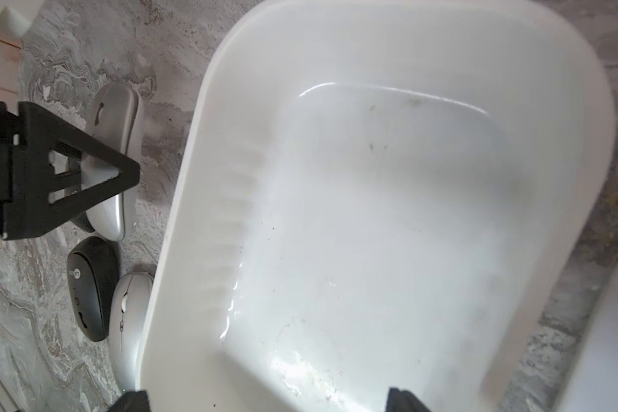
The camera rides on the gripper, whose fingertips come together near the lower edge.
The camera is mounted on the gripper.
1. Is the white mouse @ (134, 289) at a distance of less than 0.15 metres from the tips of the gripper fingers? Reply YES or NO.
NO
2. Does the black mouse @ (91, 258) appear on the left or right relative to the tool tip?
left
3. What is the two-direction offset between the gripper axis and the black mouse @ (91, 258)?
0.171 metres to the left, 0.080 metres down
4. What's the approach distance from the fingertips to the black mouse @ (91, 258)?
0.199 metres
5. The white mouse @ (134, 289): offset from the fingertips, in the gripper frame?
0.119 metres to the left, 0.087 metres down, 0.165 metres forward
